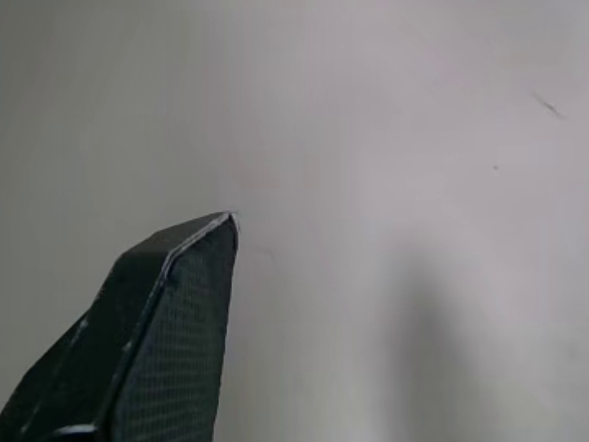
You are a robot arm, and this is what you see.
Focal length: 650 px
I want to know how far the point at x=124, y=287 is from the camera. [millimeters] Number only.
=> 73
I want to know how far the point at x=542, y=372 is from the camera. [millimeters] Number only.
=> 146
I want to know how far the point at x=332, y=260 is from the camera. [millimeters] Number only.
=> 165
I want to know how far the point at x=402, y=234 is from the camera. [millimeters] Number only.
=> 169
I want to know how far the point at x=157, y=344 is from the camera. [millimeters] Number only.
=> 70
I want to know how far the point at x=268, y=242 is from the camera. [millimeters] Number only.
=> 168
